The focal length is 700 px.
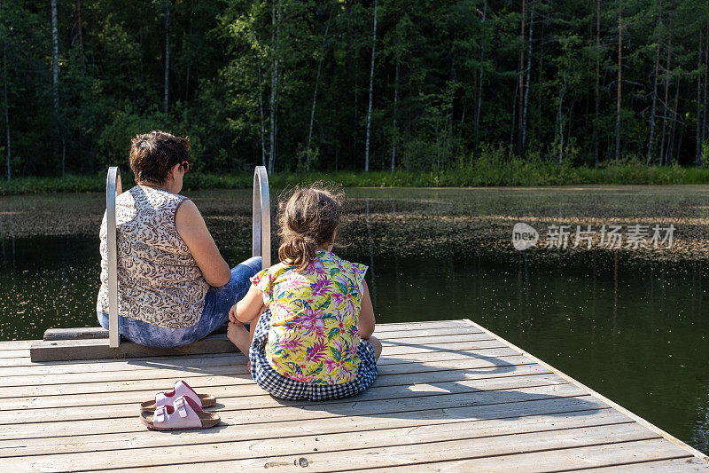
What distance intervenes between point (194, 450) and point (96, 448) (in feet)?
0.96

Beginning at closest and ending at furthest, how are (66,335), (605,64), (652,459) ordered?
(652,459) → (66,335) → (605,64)

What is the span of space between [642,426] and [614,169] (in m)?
19.1

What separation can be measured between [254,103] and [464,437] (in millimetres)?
19865

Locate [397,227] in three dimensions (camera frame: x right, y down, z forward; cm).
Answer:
(60, -12, 978)

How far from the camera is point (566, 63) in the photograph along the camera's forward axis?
2519 centimetres

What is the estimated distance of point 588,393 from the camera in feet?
8.48

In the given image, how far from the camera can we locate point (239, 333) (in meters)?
2.85

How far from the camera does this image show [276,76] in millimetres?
21141

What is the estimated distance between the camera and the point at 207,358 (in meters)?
3.01

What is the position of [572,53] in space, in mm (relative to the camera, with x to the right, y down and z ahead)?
(7821, -6562, 25141)

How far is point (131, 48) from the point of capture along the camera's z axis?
22.2 metres

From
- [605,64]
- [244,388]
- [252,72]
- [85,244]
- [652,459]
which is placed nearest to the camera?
[652,459]

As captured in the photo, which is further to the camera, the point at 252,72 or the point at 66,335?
the point at 252,72

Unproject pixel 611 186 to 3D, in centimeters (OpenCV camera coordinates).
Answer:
(686, -132, 1862)

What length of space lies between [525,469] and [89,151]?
2084 centimetres

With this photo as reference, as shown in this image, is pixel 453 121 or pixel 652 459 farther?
pixel 453 121

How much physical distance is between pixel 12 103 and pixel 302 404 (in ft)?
66.8

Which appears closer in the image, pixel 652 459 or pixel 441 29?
pixel 652 459

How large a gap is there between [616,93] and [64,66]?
20048 mm

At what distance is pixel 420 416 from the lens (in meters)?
2.35

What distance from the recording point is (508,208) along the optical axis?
1236cm

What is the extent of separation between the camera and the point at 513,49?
25.3 m
